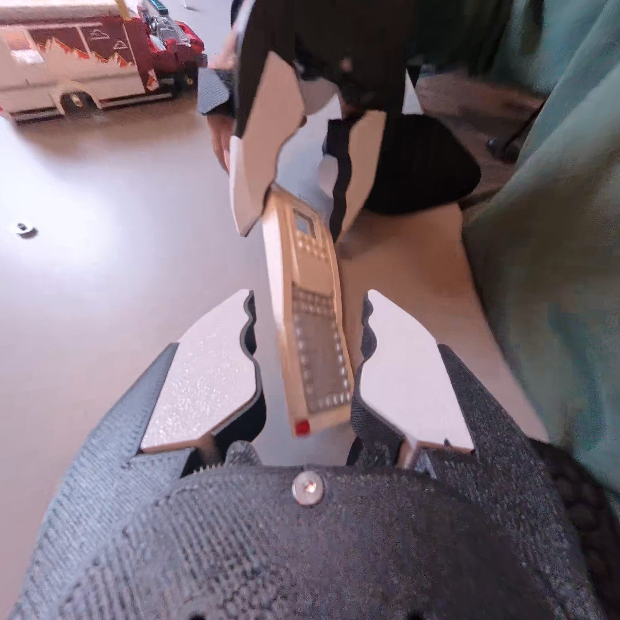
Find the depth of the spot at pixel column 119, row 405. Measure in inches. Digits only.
2.7

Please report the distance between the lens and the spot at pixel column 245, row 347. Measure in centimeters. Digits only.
9.5

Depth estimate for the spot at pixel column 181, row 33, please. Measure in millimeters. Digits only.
242

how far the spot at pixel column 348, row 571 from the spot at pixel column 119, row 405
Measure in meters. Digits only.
0.065

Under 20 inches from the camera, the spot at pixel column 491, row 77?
yep

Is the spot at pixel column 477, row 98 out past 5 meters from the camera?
nope

